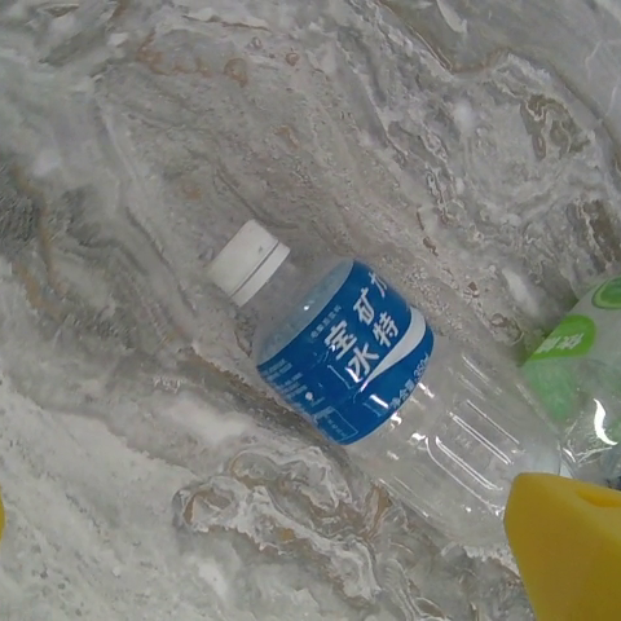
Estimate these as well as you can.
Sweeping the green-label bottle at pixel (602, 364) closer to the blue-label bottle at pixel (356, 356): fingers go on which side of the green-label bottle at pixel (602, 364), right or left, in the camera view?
right
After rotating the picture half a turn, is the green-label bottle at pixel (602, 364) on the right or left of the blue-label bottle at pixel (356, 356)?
left
